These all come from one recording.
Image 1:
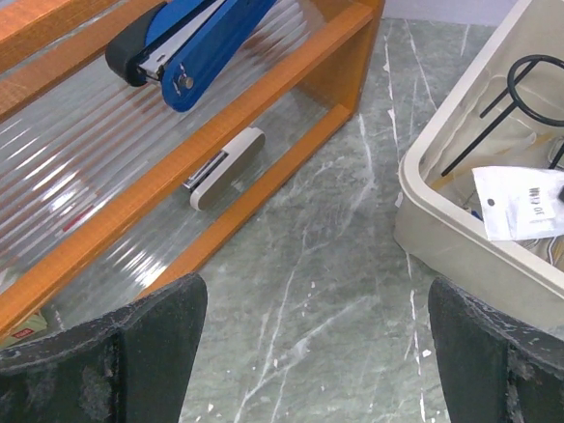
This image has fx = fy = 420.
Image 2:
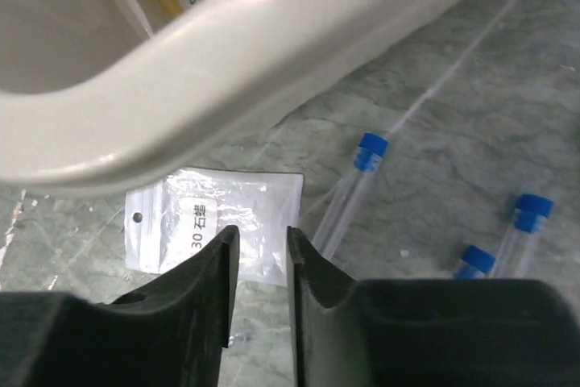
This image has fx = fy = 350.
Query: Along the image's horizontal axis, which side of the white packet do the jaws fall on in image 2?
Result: Right
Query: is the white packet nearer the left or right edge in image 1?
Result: Right
